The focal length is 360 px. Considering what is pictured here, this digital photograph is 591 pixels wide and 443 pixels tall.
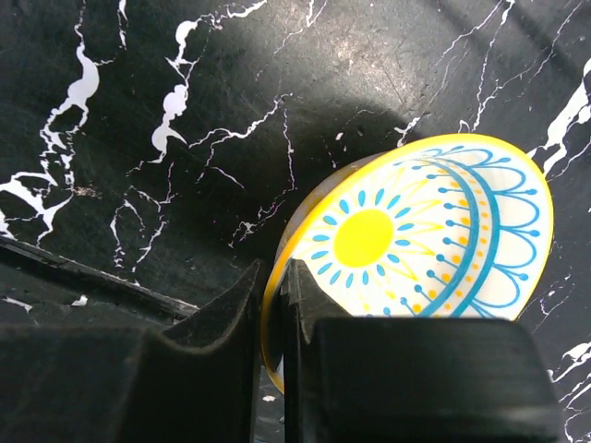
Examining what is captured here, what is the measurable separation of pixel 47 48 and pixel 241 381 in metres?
0.14

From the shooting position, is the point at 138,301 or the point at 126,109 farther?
the point at 138,301

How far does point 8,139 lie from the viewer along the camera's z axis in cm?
14.3

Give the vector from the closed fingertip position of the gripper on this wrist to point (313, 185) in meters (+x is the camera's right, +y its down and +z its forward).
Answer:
(0.016, -0.035, 0.021)

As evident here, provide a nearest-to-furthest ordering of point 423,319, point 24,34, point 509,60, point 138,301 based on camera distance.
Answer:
point 423,319
point 24,34
point 509,60
point 138,301

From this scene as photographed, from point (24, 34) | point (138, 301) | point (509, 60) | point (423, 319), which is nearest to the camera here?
point (423, 319)

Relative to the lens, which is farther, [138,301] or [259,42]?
[138,301]

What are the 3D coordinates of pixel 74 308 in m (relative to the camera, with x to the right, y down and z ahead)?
(-0.113, 0.043, 0.184)

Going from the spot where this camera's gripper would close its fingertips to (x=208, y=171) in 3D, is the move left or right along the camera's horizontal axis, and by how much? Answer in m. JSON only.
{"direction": "left", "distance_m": 0.031}

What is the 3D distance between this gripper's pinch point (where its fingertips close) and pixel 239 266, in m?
0.04

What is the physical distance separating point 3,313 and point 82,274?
0.05m

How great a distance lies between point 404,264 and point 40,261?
17.5 centimetres

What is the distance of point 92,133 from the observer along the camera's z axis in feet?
0.48

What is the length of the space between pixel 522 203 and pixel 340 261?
0.08 meters

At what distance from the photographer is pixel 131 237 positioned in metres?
0.17

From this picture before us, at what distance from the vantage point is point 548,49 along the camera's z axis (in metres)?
0.16

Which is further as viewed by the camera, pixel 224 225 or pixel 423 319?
pixel 224 225

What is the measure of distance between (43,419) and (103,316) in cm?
18.2

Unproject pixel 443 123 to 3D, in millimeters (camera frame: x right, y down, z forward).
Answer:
(68, -47, 167)

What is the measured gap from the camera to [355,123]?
0.16 meters

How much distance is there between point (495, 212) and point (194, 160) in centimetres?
13.0

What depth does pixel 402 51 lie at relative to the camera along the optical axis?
15.1 centimetres

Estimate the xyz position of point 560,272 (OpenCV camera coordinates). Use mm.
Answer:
(163, 29, 220)

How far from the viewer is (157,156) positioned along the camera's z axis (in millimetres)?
154

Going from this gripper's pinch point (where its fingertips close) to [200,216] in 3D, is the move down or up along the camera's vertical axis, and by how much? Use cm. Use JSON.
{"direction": "up", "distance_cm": 2.1}

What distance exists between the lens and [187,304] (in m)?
0.19

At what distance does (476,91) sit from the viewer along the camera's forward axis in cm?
16.3
